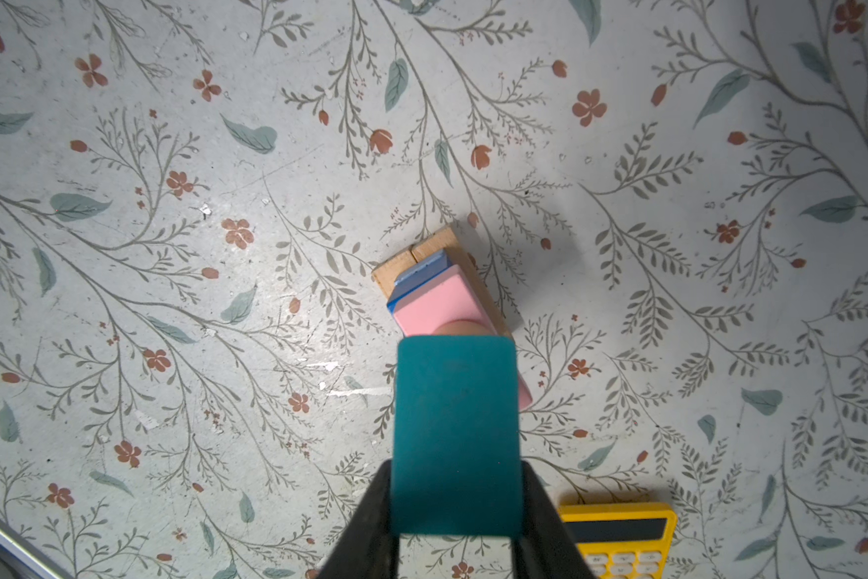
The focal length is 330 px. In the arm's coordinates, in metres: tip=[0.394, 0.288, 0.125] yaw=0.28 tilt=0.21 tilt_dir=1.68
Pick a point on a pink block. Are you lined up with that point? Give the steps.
Pink block: at (443, 302)
Going straight down, the gripper lands at: (454, 480)
Offset right in the picture ≈ -0.003 m
Offset up in the picture ≈ 0.038 m
Picture right, in the arm's axes = (cos(yaw), sin(yaw)) = (cos(0.28), sin(0.28)) = (0.961, 0.276)
Picture up, in the arm's axes = (-sin(yaw), cos(yaw)) = (-0.276, 0.961)
Move = offset right × picture right + offset up × picture up = -0.003 × (0.961, 0.276) + 0.038 × (-0.276, 0.961) = (-0.013, 0.036) m
Goal = tip + move = (0.394, 0.288) + (-0.013, 0.036) = (0.381, 0.324) m
Distance to move = √((-0.013)² + 0.036²) = 0.038 m
Lined up (within 0.02 m)? 0.038 ≥ 0.02, so no
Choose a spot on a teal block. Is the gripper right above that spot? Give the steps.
Teal block: at (456, 456)
Going straight down, the gripper lands at: (454, 480)
Offset right in the picture ≈ 0.000 m
Offset up in the picture ≈ 0.019 m
Picture right, in the arm's axes = (cos(yaw), sin(yaw)) = (cos(0.28), sin(0.28)) = (0.961, 0.276)
Picture up, in the arm's axes = (-sin(yaw), cos(yaw)) = (-0.276, 0.961)
Move = offset right × picture right + offset up × picture up = 0.000 × (0.961, 0.276) + 0.019 × (-0.276, 0.961) = (-0.005, 0.018) m
Goal = tip + move = (0.394, 0.288) + (-0.005, 0.018) = (0.389, 0.306) m
Distance to move = √((-0.005)² + 0.018²) = 0.019 m
Lined up (within 0.02 m)? 0.019 < 0.02, so yes
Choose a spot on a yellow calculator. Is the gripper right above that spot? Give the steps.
Yellow calculator: at (621, 535)
Going straight down, the gripper lands at: (454, 480)
Offset right in the picture ≈ 0.120 m
Offset up in the picture ≈ -0.142 m
Picture right, in the arm's axes = (cos(yaw), sin(yaw)) = (cos(0.28), sin(0.28)) = (0.961, 0.276)
Picture up, in the arm's axes = (-sin(yaw), cos(yaw)) = (-0.276, 0.961)
Move = offset right × picture right + offset up × picture up = 0.120 × (0.961, 0.276) + (-0.142) × (-0.276, 0.961) = (0.155, -0.103) m
Goal = tip + move = (0.394, 0.288) + (0.155, -0.103) = (0.549, 0.185) m
Distance to move = √(0.155² + (-0.103)²) = 0.186 m
Lined up (within 0.02 m)? 0.186 ≥ 0.02, so no
